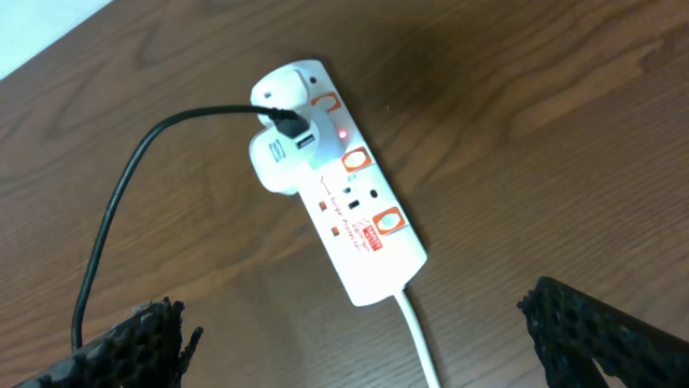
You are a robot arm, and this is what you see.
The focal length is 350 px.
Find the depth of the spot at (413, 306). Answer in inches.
10.7 in

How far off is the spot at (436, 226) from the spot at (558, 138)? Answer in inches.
4.5 in

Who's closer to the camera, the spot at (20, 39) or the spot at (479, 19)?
The spot at (479, 19)

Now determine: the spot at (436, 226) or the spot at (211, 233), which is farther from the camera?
The spot at (211, 233)

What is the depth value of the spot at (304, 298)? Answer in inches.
11.5 in

